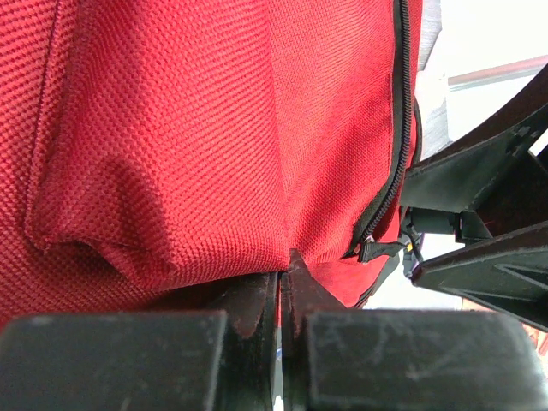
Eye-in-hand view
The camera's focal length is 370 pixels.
Give the distance from the end effector fingertips to the zipper near (376, 210). Report lengths in centimetres.
Answer: Roughly 5.5 cm
